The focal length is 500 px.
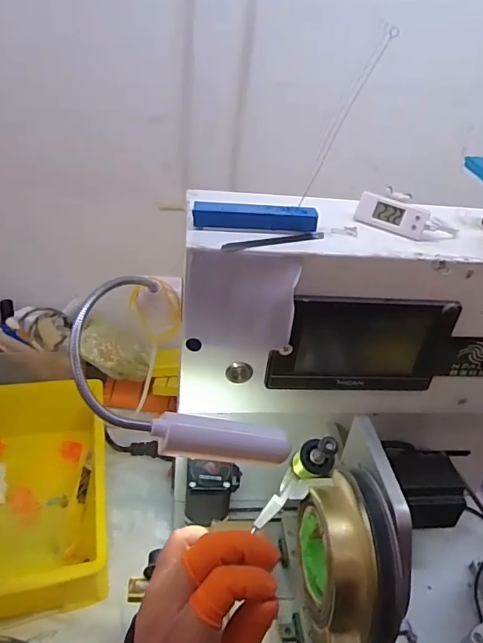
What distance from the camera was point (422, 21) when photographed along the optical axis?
55.0 cm

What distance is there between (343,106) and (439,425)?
0.385 metres

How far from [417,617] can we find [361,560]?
0.624 feet

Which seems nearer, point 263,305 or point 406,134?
point 263,305

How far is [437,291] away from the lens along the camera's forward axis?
1.166 ft

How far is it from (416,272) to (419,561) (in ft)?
1.056

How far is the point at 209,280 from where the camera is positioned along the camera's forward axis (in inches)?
13.21

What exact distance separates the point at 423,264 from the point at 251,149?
314mm

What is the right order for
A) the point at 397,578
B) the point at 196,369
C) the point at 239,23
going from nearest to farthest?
1. the point at 397,578
2. the point at 196,369
3. the point at 239,23

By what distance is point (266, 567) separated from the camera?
0.891 ft

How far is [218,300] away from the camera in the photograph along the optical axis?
1.133ft

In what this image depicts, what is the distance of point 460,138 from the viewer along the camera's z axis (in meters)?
0.611

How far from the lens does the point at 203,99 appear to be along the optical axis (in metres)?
0.547

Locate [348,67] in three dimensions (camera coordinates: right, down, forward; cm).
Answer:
(12.2, -29.1, 56.8)

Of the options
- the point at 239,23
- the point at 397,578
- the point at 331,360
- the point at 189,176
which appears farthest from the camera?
the point at 189,176

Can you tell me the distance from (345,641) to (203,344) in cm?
22.0

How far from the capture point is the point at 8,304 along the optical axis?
66.2 centimetres

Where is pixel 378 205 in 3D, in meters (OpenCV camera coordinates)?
(0.103, -0.087, 0.372)

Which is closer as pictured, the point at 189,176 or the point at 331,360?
the point at 331,360

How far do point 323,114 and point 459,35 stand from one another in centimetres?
16.8

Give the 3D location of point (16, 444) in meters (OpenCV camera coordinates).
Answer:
(-0.278, 0.152, 0.613)

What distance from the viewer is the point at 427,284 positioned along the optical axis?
0.354 metres
